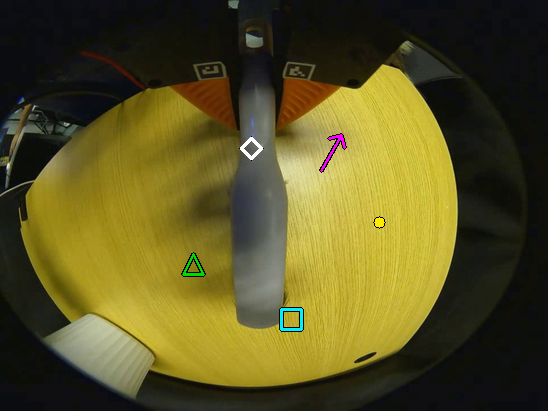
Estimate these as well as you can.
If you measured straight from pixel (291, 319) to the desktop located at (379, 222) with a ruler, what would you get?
13.3 centimeters
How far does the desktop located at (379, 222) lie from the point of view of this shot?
14.0 centimeters
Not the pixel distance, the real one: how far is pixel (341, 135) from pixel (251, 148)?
8.6 centimeters
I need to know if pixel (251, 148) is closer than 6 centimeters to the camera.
no
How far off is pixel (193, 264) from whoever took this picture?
14.3 centimeters
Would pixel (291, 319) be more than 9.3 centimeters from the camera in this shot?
yes
